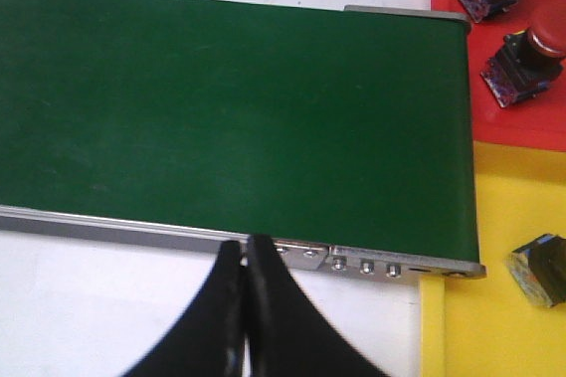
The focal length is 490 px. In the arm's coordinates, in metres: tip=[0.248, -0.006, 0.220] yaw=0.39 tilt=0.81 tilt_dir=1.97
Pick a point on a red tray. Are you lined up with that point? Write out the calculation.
Red tray: pixel (533, 123)
Where the gripper would land, going straight down: (261, 329)
Offset right in the image ~ 0.196 m
Offset up in the image ~ 0.139 m
Image right, in the arm's axes = (cos(yaw), sin(yaw)) = (cos(0.39), sin(0.39)) = (0.925, 0.380)
Image up, in the arm's axes = (-sin(yaw), cos(yaw)) = (-0.380, 0.925)
Move = offset right * image right + offset up * image up = 0.196 * (0.925, 0.380) + 0.139 * (-0.380, 0.925) = (0.128, 0.203) m
Target = tip + move = (0.248, -0.006) + (0.128, 0.203) = (0.376, 0.197) m
Distance to move = sqrt(0.128**2 + 0.203**2) = 0.240 m
Lined up (within 0.02 m)? 0.240 >= 0.02, so no
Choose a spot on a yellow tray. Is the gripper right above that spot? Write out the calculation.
Yellow tray: pixel (489, 342)
Where the gripper would land, going straight down: (261, 329)
Offset right in the image ~ 0.137 m
Offset up in the image ~ -0.004 m
Image right, in the arm's axes = (cos(yaw), sin(yaw)) = (cos(0.39), sin(0.39)) = (0.925, 0.380)
Image up, in the arm's axes = (-sin(yaw), cos(yaw)) = (-0.380, 0.925)
Move = offset right * image right + offset up * image up = 0.137 * (0.925, 0.380) + (-0.004) * (-0.380, 0.925) = (0.128, 0.048) m
Target = tip + move = (0.248, -0.006) + (0.128, 0.048) = (0.376, 0.042) m
Distance to move = sqrt(0.128**2 + 0.048**2) = 0.137 m
Lined up (within 0.02 m)? 0.137 >= 0.02, so no
